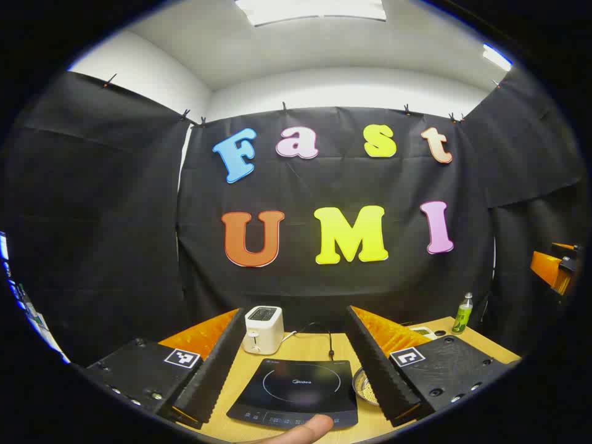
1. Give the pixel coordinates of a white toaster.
x=263, y=330
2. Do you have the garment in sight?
no
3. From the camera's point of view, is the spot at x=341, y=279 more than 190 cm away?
no
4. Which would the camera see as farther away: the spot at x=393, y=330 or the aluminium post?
This photo doesn't show any aluminium post.
